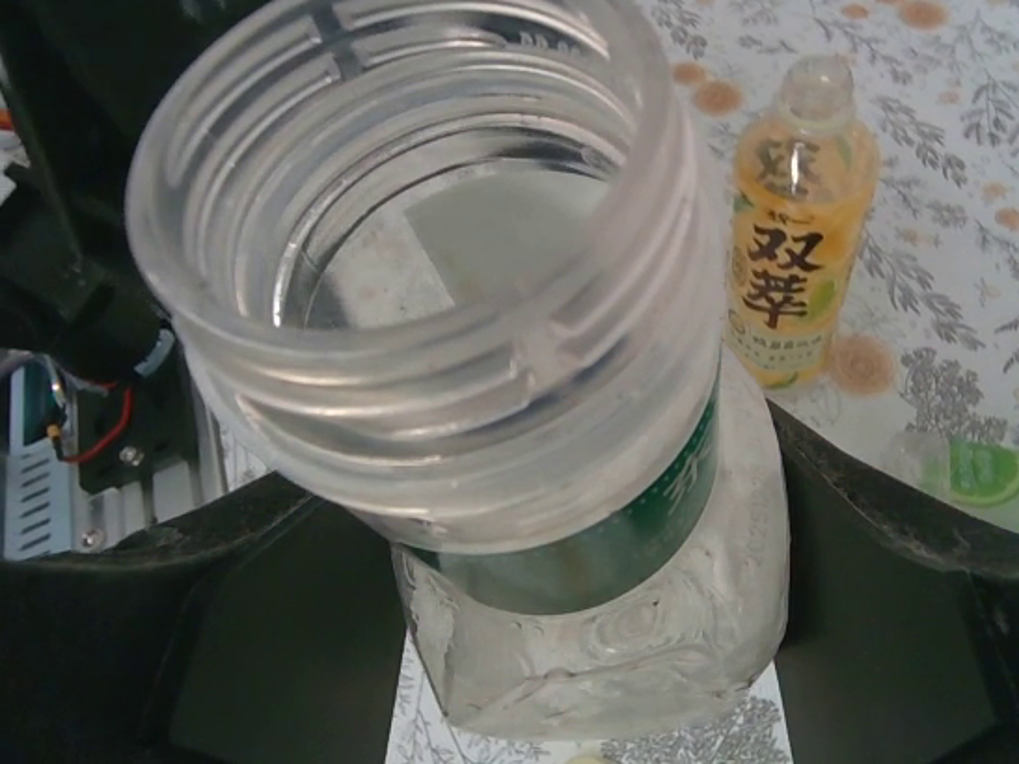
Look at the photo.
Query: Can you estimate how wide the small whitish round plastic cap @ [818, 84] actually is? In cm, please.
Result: 2.9 centimetres.
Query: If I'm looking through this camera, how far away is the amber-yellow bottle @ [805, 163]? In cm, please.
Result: 29.9 centimetres.
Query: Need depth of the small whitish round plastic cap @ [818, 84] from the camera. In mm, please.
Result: 288 millimetres.
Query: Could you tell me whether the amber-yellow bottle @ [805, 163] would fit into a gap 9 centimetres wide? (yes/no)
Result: Yes.
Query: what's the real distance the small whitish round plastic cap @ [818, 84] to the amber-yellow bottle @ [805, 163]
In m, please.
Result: 0.031 metres.
